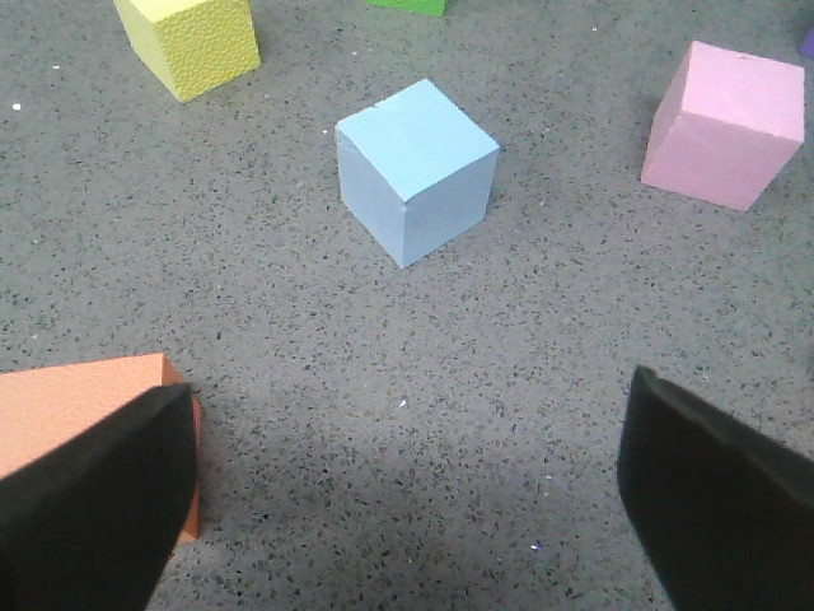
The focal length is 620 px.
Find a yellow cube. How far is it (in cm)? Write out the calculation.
Pixel: (196, 43)
Opposite edges: (135, 50), (257, 50)
Size in the image = 257 − 135 = 122 px
True size ≈ 7.7 cm
Distance from the camera = focal length × true size / size in the image = 620 × 7.7 / 122 = 39.1 cm
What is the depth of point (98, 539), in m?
0.075
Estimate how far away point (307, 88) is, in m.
0.411
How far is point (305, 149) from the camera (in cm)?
38.3
